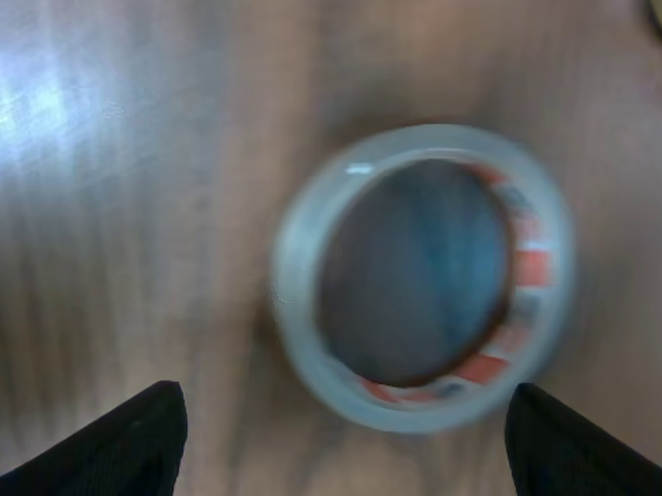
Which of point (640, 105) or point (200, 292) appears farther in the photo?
point (640, 105)

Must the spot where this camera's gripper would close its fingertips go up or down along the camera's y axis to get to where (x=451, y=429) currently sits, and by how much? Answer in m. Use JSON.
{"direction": "down", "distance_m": 0.031}

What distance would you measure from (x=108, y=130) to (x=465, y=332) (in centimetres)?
12.2

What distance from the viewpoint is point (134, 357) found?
12.5 cm

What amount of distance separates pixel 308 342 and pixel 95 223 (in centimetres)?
6.4

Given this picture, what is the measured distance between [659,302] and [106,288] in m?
0.195

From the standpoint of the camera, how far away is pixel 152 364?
126mm

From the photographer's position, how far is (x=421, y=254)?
140mm

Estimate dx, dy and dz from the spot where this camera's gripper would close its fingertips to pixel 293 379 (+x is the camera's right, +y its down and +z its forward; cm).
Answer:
(-1.3, 0.7, 4.3)

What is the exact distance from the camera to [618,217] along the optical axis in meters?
0.156

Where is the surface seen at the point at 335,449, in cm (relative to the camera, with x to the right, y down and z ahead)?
(0.2, 6.7, 14.8)

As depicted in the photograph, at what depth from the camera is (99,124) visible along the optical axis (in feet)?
0.362

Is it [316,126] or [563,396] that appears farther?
[563,396]

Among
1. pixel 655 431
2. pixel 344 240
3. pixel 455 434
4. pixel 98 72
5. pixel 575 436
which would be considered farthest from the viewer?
pixel 655 431

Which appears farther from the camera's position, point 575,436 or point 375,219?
point 375,219

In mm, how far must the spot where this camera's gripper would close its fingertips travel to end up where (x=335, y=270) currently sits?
47

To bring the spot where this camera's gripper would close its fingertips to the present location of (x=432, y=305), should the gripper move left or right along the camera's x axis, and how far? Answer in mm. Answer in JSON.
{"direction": "right", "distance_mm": 31}

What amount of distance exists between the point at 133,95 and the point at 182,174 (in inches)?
0.86

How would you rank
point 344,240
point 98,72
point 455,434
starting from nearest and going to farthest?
point 98,72
point 344,240
point 455,434

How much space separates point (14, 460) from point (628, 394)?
0.214m

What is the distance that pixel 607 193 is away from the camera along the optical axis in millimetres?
152

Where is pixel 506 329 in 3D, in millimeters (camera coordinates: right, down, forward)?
(61, 29, 154)

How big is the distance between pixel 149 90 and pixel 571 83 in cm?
12.5

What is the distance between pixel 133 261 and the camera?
11.9 centimetres

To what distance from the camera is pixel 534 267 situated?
0.145 metres

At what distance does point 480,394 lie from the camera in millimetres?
143

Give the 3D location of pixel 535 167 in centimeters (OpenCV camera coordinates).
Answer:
(6.6, -2.6, 14.3)
